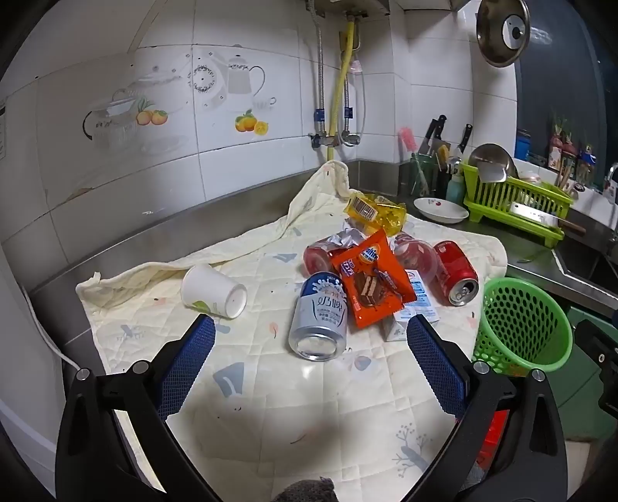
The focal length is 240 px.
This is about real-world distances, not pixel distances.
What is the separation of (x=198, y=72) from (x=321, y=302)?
0.49 metres

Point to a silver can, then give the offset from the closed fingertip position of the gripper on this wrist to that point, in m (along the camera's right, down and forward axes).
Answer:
(318, 322), offset (0.008, 0.042, 0.113)

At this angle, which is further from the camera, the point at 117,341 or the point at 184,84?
the point at 184,84

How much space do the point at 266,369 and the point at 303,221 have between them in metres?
0.43

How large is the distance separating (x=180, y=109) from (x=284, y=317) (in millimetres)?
428

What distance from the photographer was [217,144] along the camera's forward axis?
450 mm

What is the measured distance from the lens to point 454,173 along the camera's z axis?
72.2 centimetres

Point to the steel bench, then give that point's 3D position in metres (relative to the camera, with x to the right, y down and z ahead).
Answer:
[128,239], at (-0.326, -0.017, 0.334)

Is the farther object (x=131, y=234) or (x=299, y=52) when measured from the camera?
(x=299, y=52)

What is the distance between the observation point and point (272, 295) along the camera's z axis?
1.238 feet

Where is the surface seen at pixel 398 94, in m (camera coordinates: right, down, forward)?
(0.326, -0.576, 0.707)

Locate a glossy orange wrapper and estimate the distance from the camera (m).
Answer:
(372, 285), 0.295 m

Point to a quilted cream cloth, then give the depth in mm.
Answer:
[270, 405], 212 mm

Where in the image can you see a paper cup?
[212, 288]

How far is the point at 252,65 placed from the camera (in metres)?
0.43

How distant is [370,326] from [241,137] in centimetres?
47.2

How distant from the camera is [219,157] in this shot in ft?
1.52

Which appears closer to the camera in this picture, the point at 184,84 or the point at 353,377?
the point at 353,377

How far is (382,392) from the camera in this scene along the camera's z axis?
0.727ft

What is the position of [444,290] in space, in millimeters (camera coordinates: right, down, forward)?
(207, 63, 325)

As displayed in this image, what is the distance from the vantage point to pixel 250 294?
0.38 meters

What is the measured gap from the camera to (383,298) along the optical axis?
28.3cm
